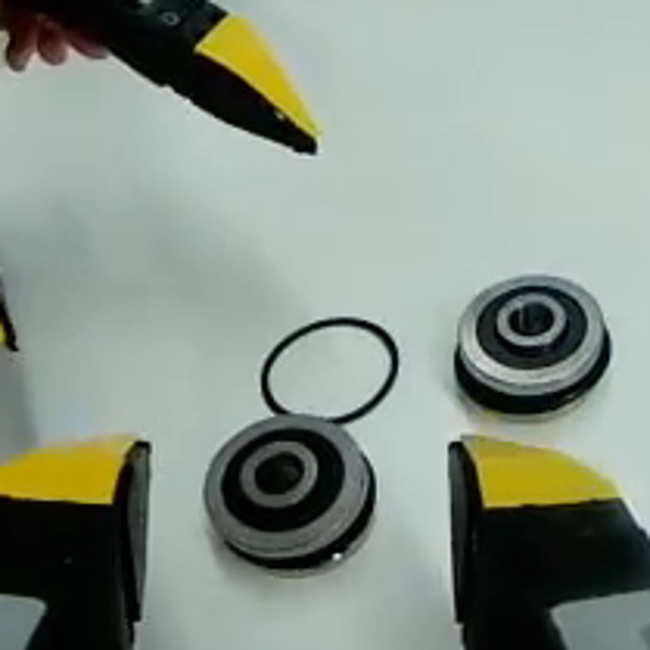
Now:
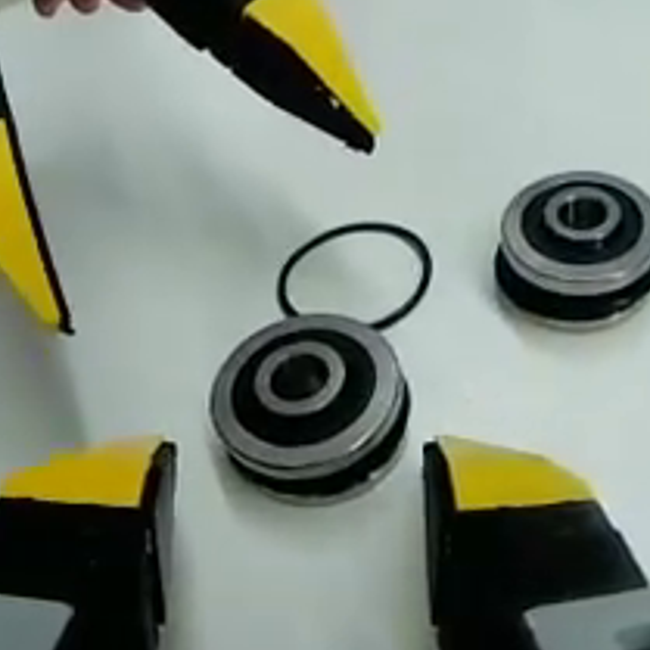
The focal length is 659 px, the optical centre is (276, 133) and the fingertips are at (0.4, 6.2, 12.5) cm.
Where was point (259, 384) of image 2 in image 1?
[245, 478]
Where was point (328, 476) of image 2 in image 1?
[308, 554]
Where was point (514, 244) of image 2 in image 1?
[469, 349]
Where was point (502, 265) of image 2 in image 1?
[460, 366]
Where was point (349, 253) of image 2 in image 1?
[323, 347]
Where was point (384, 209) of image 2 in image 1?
[352, 301]
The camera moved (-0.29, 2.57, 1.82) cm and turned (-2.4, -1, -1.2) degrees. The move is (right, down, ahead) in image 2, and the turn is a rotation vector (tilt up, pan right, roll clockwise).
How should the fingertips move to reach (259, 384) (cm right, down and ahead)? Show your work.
Same point in image 1: (245, 478)
Lens distortion: too large to triangulate
Estimated depth ≈ 13.3 cm
Right of the camera ≈ -0.4 cm
Down from the camera ≈ 5.3 cm
Offset = (right, down, depth) − fingertips = (-0.4, 5.3, 13.3) − (0.4, 6.2, 12.5) = (-0.8, -0.9, 0.8) cm
Would closing now pinch that exact spot? maybe
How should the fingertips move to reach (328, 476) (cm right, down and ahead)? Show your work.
Same point in image 1: (308, 554)
Lens distortion: too large to triangulate
Estimated depth ≈ 11.8 cm
Right of the camera ≈ 1.0 cm
Down from the camera ≈ 6.8 cm
Offset = (right, down, depth) − fingertips = (1.0, 6.8, 11.8) − (0.4, 6.2, 12.5) = (0.6, 0.6, -0.7) cm
Would closing now pinch that exact spot? yes
